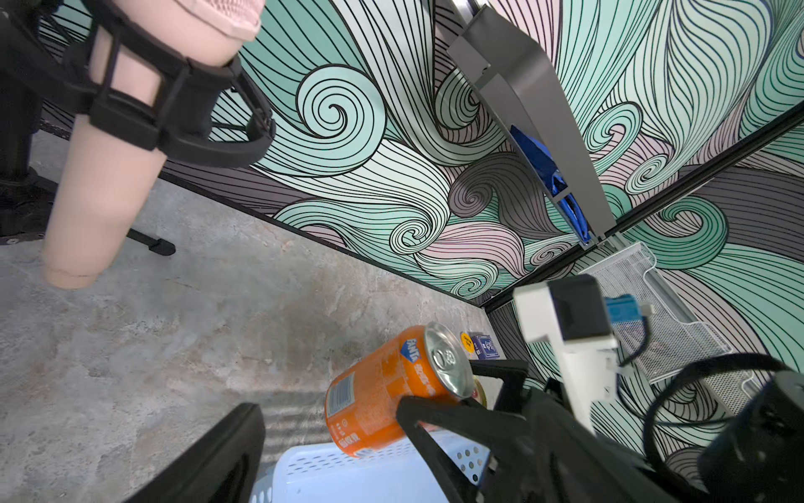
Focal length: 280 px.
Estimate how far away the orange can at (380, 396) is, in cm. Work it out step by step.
Real size ≈ 12.4 cm
Endpoints: (328, 429), (461, 348)
Size in pixels = √((461 - 328)² + (429 - 348)²) = 156 px
Distance from the camera = focal length · real size / size in pixels = 280 · 12.4 / 156 = 22.3 cm
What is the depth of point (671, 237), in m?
0.706
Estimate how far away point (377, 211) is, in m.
0.549
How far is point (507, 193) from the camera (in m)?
0.611
